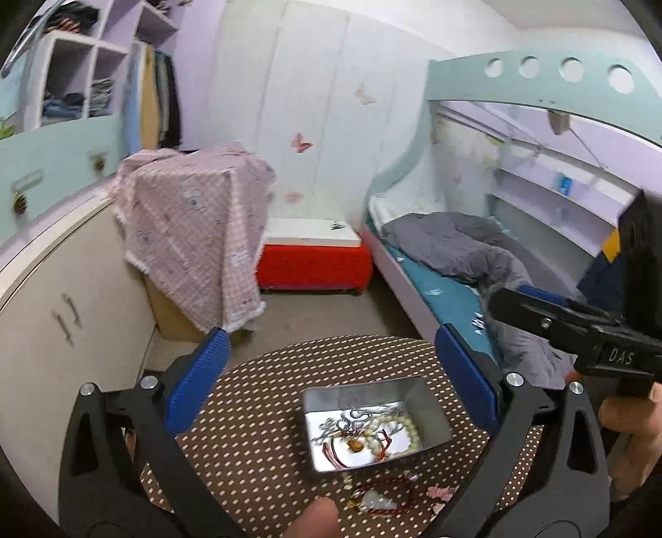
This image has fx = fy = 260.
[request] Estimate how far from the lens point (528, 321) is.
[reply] About 10.2 centimetres from the camera.
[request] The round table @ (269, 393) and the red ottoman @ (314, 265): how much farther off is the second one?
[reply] 118.3 centimetres behind.
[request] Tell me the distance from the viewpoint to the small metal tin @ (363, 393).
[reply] The depth is 25.5 centimetres.
